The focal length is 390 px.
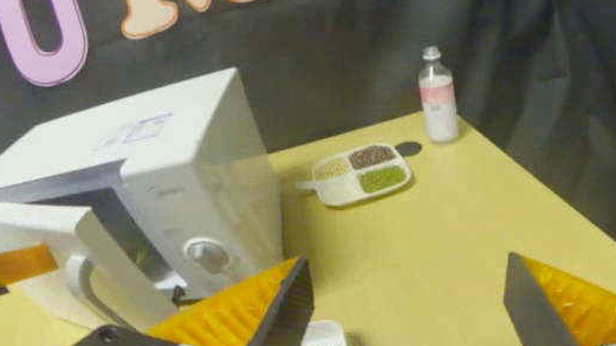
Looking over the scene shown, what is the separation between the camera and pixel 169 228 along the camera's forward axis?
0.348 metres

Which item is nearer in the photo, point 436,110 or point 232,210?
point 232,210

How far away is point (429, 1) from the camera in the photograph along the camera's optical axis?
0.643m

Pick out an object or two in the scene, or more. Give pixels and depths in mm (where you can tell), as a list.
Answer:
- table (448,228): 472 mm
- door (34,246)
- small bottle (436,96): 596 mm
- microwave (176,157): 311 mm

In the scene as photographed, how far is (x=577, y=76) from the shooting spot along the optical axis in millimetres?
700

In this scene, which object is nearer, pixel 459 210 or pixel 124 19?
pixel 459 210

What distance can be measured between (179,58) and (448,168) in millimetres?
553

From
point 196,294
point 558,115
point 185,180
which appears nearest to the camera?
point 185,180

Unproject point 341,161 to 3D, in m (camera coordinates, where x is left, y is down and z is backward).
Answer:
(-0.060, -0.024, -0.685)

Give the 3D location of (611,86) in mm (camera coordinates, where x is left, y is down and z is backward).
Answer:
(-668, -195, -619)

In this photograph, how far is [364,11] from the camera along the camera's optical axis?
658mm

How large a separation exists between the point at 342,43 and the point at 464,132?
0.310m

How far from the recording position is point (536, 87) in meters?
0.776

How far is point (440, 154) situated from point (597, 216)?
637 millimetres

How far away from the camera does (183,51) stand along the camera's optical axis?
679 millimetres

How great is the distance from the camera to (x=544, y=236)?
15.38 inches

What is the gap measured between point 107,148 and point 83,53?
1.529 ft

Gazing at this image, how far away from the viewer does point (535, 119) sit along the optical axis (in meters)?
0.814
